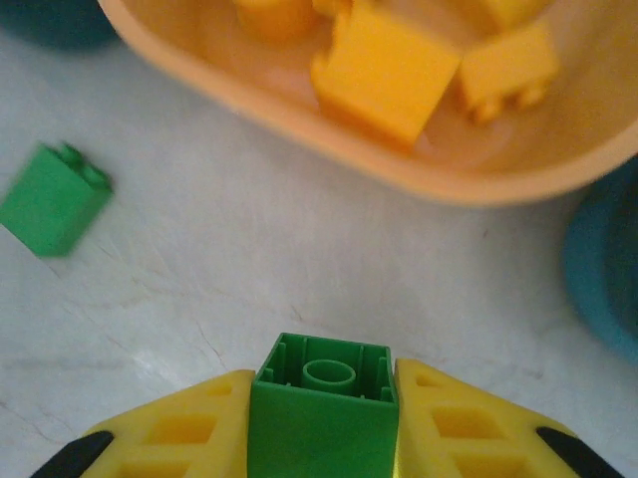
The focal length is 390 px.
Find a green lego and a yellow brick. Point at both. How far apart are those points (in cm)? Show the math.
Green lego: at (324, 402), depth ≈ 7.6 cm
Yellow brick: at (384, 77), depth ≈ 12.5 cm
Gap in the image plane ≈ 8.6 cm
Depth gap = 12.5 − 7.6 = 4.9 cm
Total distance = √(gap in the image plane² + depth gap²) = √(8.6² + 4.9²) = 9.9 cm
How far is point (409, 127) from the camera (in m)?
0.125
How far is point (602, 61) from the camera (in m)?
0.124
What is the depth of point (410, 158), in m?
0.149
